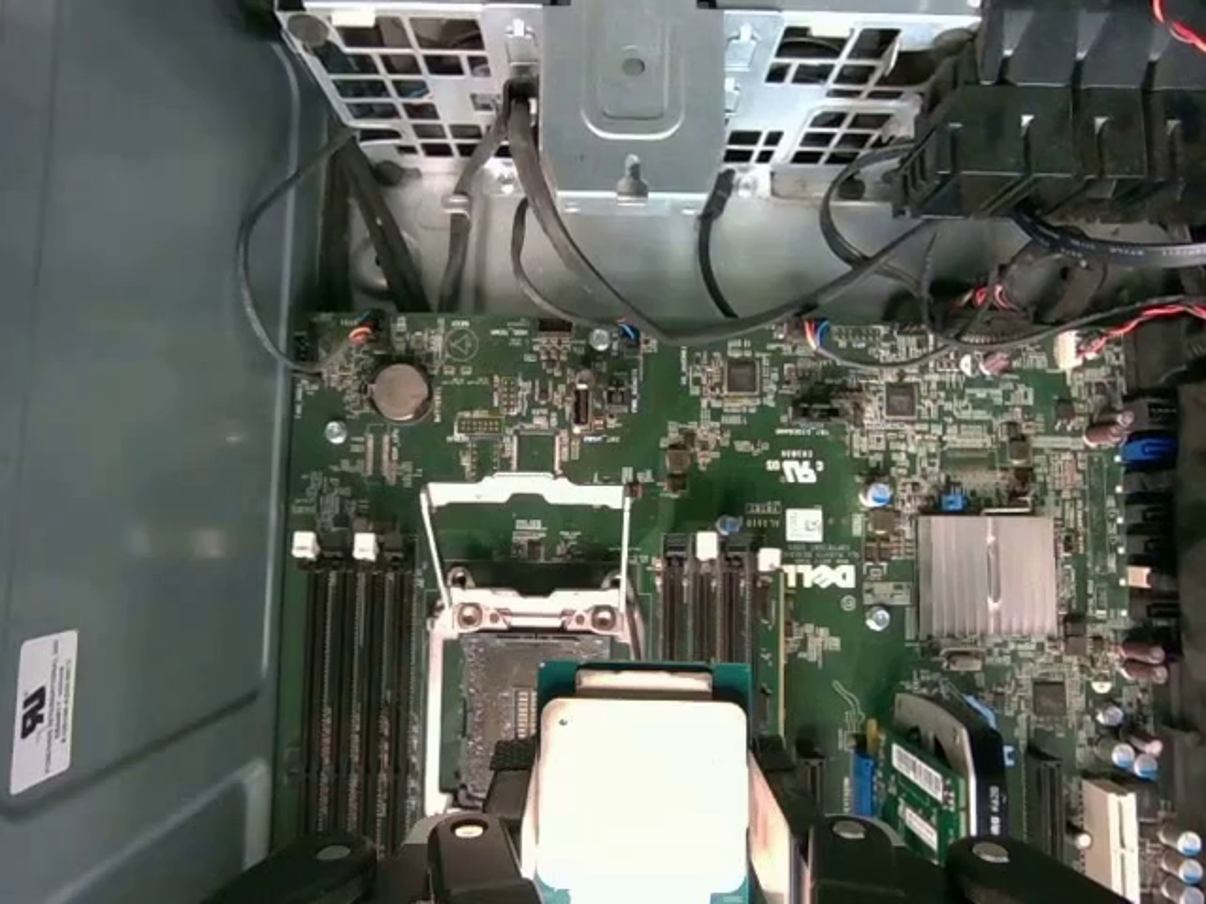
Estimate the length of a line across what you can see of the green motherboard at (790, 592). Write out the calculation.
Physical size ≈ 30.0 cm
Edge pixels: (286, 577), (1126, 602)
Size in pixels = √((1126 − 286)² + (602 − 577)²) = 840 px
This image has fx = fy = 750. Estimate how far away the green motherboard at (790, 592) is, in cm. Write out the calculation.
Distance = focal length × physical size / size in pixels = 750 × 30.0 / 840 = 26.8 cm
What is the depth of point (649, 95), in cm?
19.5
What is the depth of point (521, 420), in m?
0.270
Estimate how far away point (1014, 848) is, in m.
0.102
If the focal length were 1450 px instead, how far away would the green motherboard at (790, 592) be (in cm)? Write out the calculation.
Distance = focal length × physical size / size in pixels = 1450 × 30.0 / 840 = 51.8 cm
